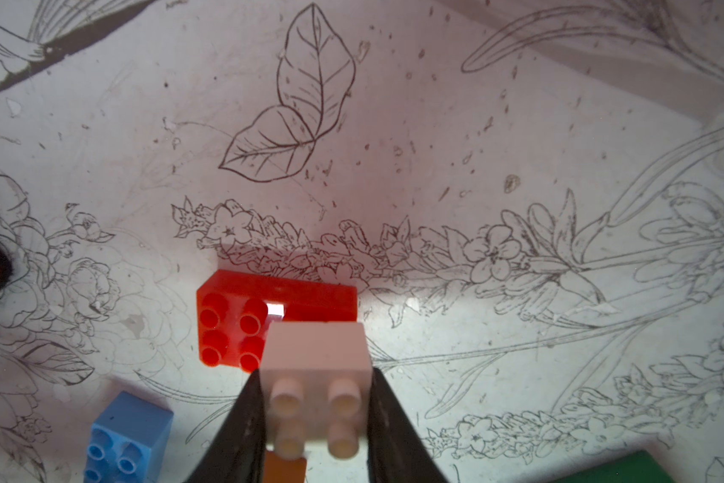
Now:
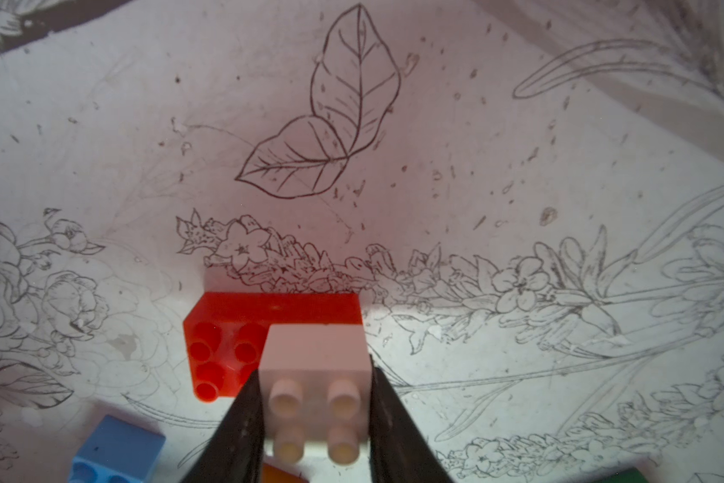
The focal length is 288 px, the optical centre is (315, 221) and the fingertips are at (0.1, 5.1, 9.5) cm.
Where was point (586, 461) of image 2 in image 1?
[588, 441]
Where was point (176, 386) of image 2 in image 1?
[180, 362]
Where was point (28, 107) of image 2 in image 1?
[51, 118]
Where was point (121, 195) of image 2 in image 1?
[126, 188]
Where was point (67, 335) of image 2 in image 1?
[87, 316]
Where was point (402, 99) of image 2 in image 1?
[358, 83]
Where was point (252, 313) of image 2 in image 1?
[243, 289]
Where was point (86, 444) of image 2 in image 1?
[103, 413]
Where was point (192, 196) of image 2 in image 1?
[184, 185]
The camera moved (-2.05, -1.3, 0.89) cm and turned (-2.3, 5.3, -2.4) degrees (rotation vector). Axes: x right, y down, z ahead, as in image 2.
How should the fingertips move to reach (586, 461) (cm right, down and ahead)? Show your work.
Same point in image 1: (588, 441)
Lens distortion: small
With the camera's turn undone = (588, 441) rotated by (2.3, -5.3, 2.4) degrees = (527, 417)
Disparity in x = 527 - 586 = -59 px
Pixels from centre = 527 - 315 = 212 px
Depth = (focal length × move right - pixels from centre × move ahead) / disparity = (288 × (-2.05) - 212 × 0.89) / (-59) = (-590.4 - 188.68) / (-59) = -779.08 / (-59) = 13.2 cm
Right of the camera ≈ 12.4 cm
Down from the camera ≈ 10.3 cm
Offset = (right, down, depth) - fingertips = (12.4, 10.3, 13.2) - (0.1, 5.1, 9.5) = (12.3, 5.2, 3.7) cm
If I closed now, would that point be between the fingertips? no
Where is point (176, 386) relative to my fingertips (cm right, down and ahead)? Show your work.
Same point in image 1: (180, 362)
Lens distortion: small
With the camera's turn undone = (180, 362) rotated by (2.3, -5.3, 2.4) degrees = (143, 348)
Disparity in y = 348 - 386 = -38 px
Pixels from centre = 348 - 221 = 127 px
Depth = (focal length × move down - pixels from centre × move ahead) / disparity = (288 × (-1.3) - 127 × 0.89) / (-38) = (-374.4 - 113.03) / (-38) = -487.43 / (-38) = 12.8 cm
Right of the camera ≈ -6.2 cm
Down from the camera ≈ 6.8 cm
Offset = (right, down, depth) - fingertips = (-6.2, 6.8, 12.8) - (0.1, 5.1, 9.5) = (-6.3, 1.7, 3.3) cm
If I closed now, would that point be between the fingertips? no
